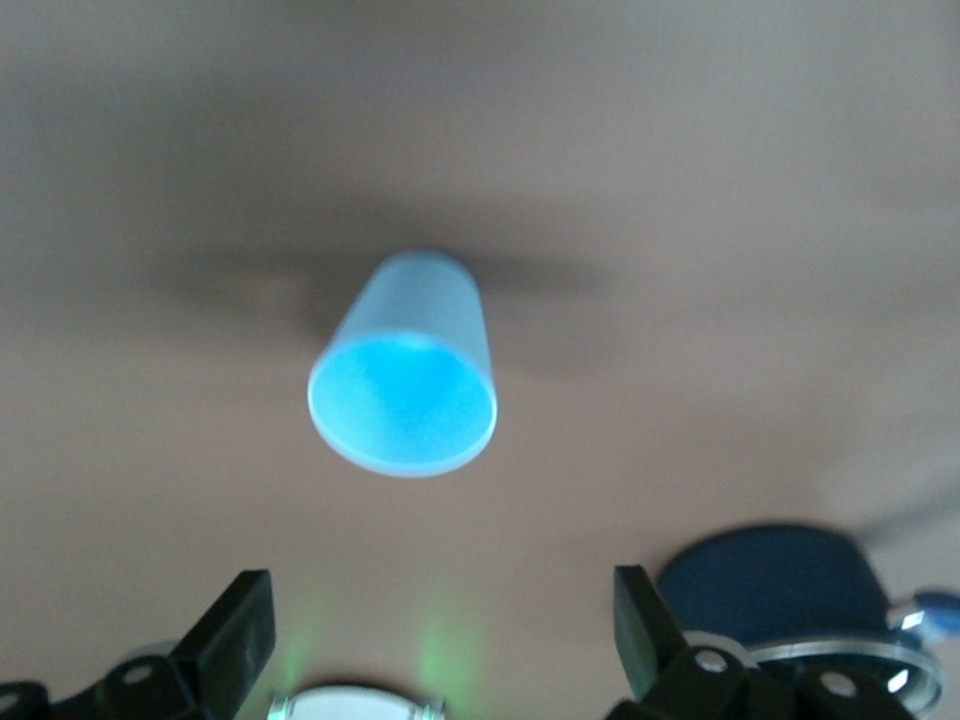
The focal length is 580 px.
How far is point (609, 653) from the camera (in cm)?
53.7
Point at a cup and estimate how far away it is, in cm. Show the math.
Pixel: (401, 383)
Edge pixels: (383, 265), (412, 477)
Size in pixels = √((412 - 383)² + (477 - 265)²) = 214 px
Real size ≈ 10.4 cm
Distance = focal length × real size / size in pixels = 580 × 10.4 / 214 = 28.2 cm
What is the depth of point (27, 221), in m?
0.289
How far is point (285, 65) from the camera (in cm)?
24.0
